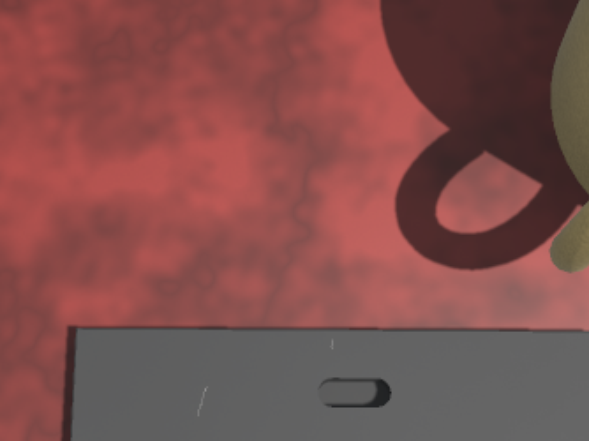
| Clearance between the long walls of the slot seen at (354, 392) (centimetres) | 0.8 |
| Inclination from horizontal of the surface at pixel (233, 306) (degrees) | 0 |
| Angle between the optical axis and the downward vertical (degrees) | 16 |
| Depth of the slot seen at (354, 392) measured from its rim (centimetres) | 0.8 |
